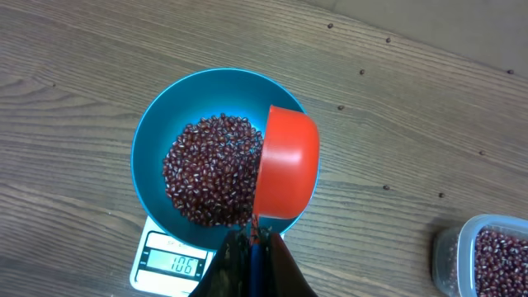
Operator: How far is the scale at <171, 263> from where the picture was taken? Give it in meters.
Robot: 0.29
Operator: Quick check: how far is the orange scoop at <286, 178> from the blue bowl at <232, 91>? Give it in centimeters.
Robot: 18
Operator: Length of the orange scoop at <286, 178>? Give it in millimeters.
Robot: 56
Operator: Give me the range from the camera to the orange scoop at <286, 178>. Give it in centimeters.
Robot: 13
